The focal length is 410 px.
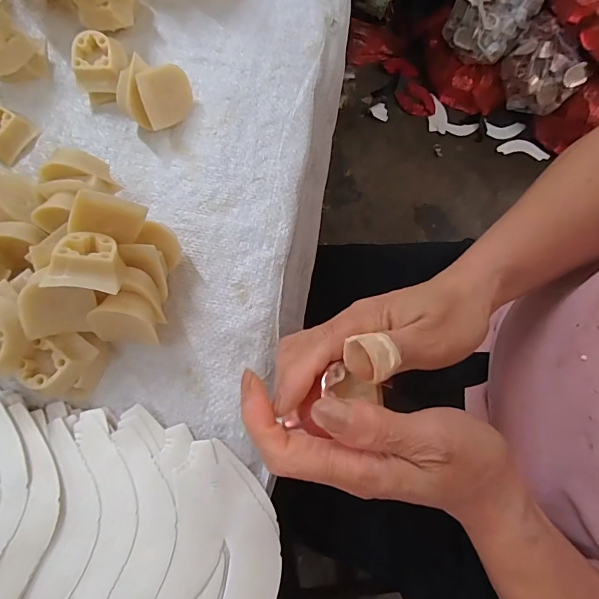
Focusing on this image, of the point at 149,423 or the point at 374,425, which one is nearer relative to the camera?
the point at 374,425

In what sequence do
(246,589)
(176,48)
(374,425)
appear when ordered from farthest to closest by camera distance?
1. (176,48)
2. (246,589)
3. (374,425)

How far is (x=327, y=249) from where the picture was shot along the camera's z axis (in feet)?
1.590

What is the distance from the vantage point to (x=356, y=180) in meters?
1.103

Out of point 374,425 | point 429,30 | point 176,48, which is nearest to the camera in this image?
point 374,425

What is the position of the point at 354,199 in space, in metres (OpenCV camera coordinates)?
(0.147, -0.268, 1.091)

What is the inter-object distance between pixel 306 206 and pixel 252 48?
0.143m

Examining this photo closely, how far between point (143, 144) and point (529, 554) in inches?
14.17

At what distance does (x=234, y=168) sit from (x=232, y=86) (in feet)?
0.246

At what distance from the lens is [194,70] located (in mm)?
338

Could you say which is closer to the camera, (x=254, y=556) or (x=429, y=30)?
(x=254, y=556)

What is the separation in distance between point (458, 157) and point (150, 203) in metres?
1.030

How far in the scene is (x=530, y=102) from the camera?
3.336ft

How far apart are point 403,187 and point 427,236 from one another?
0.508 ft

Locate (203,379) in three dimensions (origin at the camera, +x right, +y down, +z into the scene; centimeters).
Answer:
(-6.6, 5.5, 28.1)

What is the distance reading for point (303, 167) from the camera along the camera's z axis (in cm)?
32.0

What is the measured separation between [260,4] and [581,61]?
0.958 metres

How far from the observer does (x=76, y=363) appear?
259 mm

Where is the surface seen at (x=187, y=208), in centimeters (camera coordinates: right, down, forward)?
(-8.6, -6.9, 31.1)

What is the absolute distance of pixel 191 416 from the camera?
0.902 feet

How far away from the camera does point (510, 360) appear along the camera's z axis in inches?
11.26

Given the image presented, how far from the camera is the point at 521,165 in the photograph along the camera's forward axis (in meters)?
1.112

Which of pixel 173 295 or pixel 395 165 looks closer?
pixel 173 295
